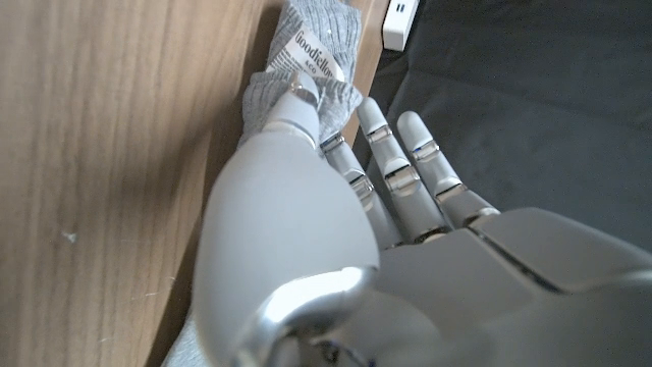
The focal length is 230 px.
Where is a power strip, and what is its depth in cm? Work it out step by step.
Position in the image: (399, 18)
Opposite edges: (385, 19), (411, 27)
Size in pixels = √((411 - 385)² + (27 - 19)²) = 27 px
Actual size ≈ 5.3 cm
Depth = focal length × actual size / size in pixels = 230 × 5.3 / 27 = 45.1 cm
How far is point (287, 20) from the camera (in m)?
0.145
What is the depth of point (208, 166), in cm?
16.0
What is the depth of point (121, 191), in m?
0.114
